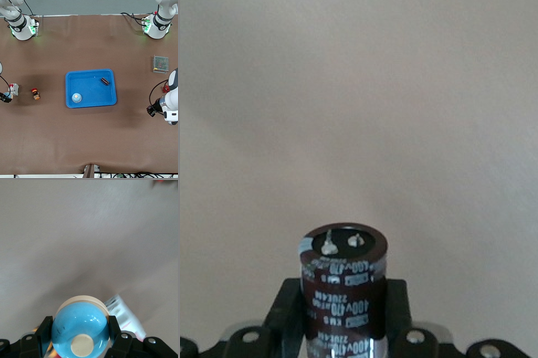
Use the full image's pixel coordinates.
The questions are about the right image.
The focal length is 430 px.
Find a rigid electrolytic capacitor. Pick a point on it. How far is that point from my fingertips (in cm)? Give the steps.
Where the fingertips would meet: at (343, 319), depth ≈ 16.4 cm
Rigid electrolytic capacitor: at (341, 297), depth ≈ 13.4 cm
Forward = object depth - fingertip depth = 13.4 - 16.4 = -3.0 cm
Right of the fingertips ≈ 0.1 cm
Down from the fingertips ≈ -1.8 cm
Total distance = sqrt(forward^2 + right^2 + down^2) = sqrt((-3.0)^2 + 0.1^2 + (-1.8)^2) = 3.5 cm
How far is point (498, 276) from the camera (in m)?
0.30
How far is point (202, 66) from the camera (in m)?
0.26
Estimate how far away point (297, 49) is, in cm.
25.8
